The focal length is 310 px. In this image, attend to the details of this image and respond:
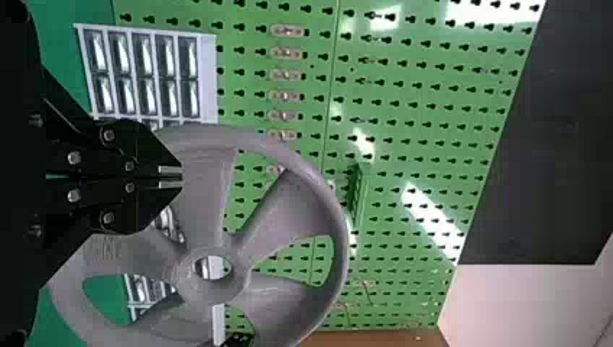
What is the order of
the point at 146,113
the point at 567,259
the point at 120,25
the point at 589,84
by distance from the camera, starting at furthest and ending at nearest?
1. the point at 567,259
2. the point at 589,84
3. the point at 120,25
4. the point at 146,113

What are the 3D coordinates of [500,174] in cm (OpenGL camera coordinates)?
(62.8, 0.5, -99.9)

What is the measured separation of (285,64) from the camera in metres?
0.749

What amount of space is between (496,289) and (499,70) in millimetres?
884

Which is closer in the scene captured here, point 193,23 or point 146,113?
point 146,113

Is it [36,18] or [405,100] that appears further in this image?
[405,100]

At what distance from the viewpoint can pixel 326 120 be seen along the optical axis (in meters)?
0.813

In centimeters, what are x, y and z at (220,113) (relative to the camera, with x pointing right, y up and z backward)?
(-21.7, 15.8, -79.0)

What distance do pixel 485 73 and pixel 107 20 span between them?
89.3cm

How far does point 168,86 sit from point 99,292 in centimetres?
47.5

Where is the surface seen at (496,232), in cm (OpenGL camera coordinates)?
(67.3, -19.9, -109.6)

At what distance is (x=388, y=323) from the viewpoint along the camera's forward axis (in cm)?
113.2

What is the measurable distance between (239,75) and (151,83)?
0.215m

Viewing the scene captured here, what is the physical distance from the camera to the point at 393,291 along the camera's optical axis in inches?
42.18

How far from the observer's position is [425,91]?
802mm

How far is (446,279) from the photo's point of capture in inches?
42.14

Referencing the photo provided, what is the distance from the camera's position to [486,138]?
2.841ft

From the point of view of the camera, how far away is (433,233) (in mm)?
996

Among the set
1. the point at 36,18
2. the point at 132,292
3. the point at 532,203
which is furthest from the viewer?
the point at 532,203

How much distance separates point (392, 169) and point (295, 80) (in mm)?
366

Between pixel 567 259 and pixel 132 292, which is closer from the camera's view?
pixel 132 292

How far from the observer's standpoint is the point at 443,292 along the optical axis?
1095 millimetres

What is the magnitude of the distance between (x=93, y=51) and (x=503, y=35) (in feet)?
2.984
